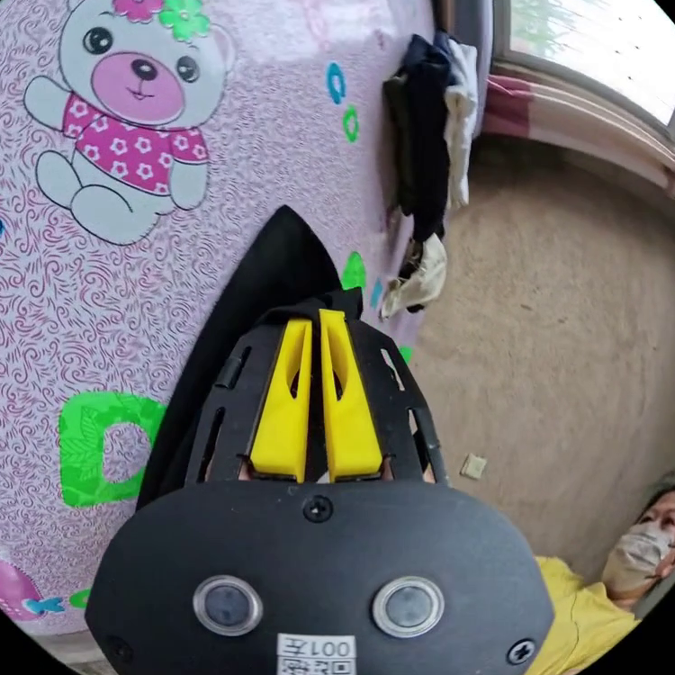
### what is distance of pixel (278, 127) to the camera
14.6 centimeters

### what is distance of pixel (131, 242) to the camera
9.6 centimeters

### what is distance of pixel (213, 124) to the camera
10.4 centimeters

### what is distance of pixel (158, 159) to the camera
8.8 centimeters

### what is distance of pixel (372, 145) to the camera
28.7 centimeters

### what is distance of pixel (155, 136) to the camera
7.9 centimeters

